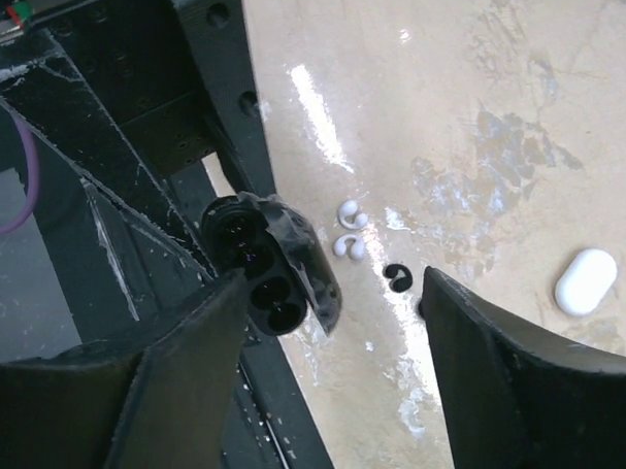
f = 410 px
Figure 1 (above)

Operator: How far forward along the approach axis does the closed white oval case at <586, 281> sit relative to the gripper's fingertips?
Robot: Estimated 11.4 cm.
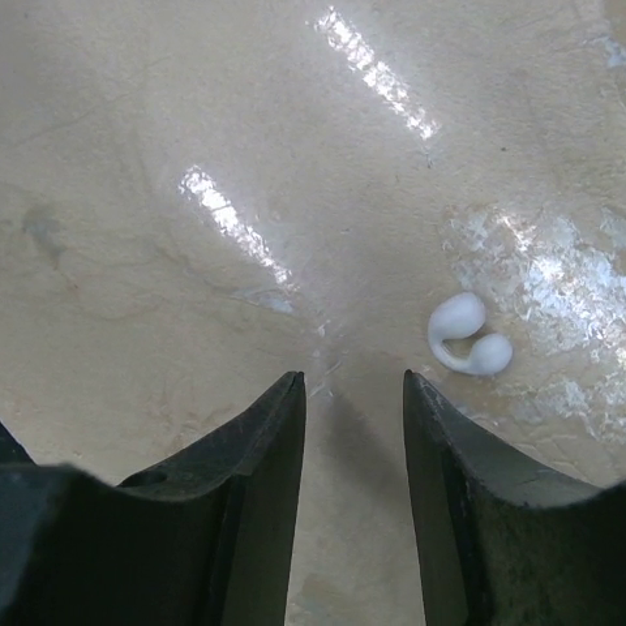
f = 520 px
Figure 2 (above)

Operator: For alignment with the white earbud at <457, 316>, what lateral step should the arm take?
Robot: Around 3.4 cm right.
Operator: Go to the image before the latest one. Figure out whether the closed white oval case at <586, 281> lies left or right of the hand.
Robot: Easy: right.
